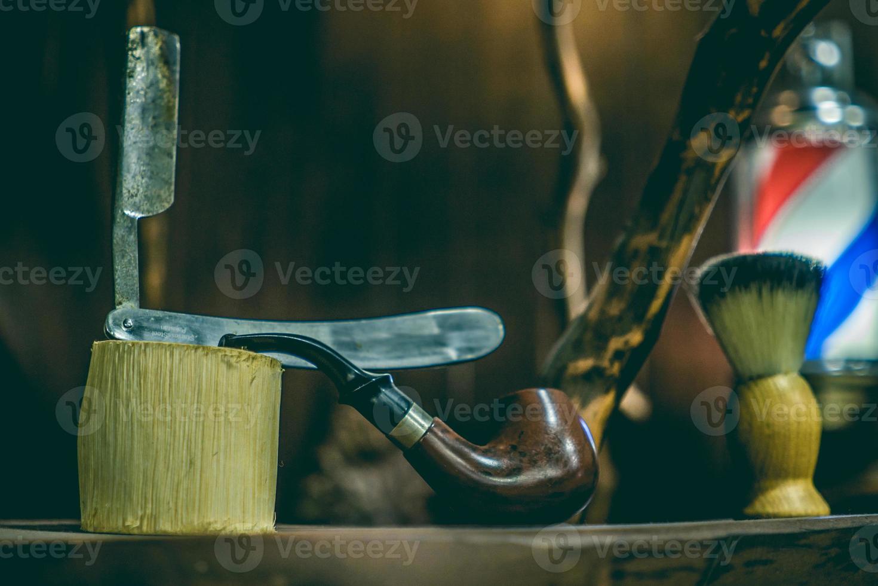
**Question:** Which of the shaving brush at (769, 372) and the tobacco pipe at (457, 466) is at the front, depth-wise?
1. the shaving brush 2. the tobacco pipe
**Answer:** 2.

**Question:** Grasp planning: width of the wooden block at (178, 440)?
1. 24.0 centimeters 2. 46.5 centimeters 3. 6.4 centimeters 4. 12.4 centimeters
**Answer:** 3.

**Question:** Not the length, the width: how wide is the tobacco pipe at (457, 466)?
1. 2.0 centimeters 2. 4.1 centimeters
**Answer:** 2.

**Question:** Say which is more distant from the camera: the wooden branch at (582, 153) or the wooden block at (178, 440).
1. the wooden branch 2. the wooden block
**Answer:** 1.

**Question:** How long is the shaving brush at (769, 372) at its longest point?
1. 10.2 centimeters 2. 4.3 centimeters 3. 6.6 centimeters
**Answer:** 1.

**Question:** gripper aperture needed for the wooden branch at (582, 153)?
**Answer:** 2.0 centimeters

